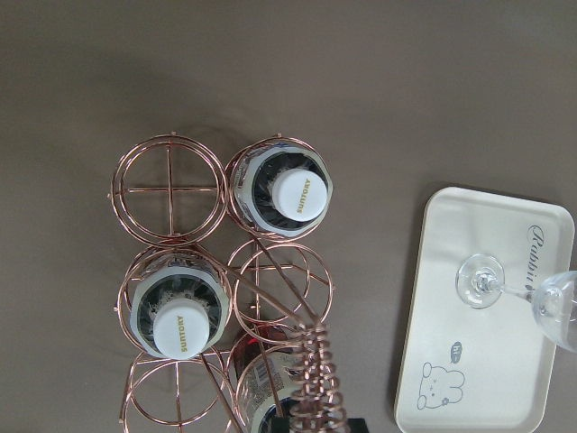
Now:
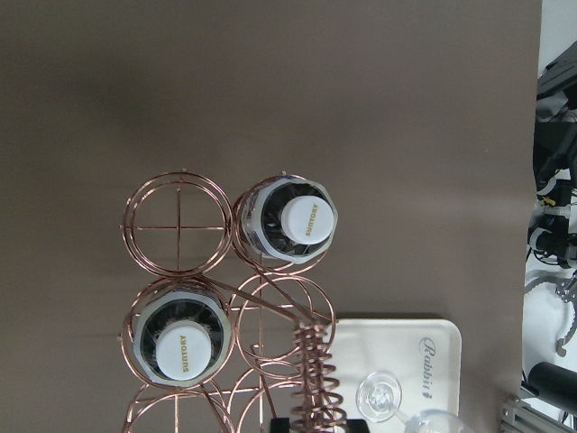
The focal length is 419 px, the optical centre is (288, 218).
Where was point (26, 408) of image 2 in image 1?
[106, 237]
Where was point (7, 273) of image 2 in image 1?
[95, 80]
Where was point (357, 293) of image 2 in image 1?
[468, 164]
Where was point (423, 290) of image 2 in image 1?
[537, 172]
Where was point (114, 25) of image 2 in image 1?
out of view
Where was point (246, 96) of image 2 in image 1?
out of view
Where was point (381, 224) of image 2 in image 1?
[500, 89]
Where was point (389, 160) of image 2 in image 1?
[514, 17]
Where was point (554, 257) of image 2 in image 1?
out of view
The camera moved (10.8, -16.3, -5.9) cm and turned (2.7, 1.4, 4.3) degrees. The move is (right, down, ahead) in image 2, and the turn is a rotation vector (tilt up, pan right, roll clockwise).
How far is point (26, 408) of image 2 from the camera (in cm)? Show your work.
In image 1: (106, 237)
Lens distortion: small
Corrected for the turn = (106, 237) rotated by (-2.7, -1.4, -4.3) degrees = (96, 271)
Shift in y = 271 - 408 = -137 px
Pixels from centre = 271 - 218 = 53 px
Depth = (focal length · move down - pixels from centre · move ahead) / shift = (419 · (-16.3) - 53 · (-5.9)) / (-137) = (-6829.7 - (-312.7)) / (-137) = -6517 / (-137) = 47.6 cm
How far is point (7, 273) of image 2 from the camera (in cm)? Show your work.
In image 1: (95, 80)
Lens distortion: small
Corrected for the turn = (95, 80) rotated by (-2.7, -1.4, -4.3) degrees = (76, 115)
Shift in y = 115 - 273 = -158 px
Pixels from centre = 115 - 218 = -103 px
Depth = (focal length · move down - pixels from centre · move ahead) / shift = (419 · (-16.3) - (-103) · (-5.9)) / (-158) = (-6829.7 - 607.7) / (-158) = -7437.4 / (-158) = 47.1 cm
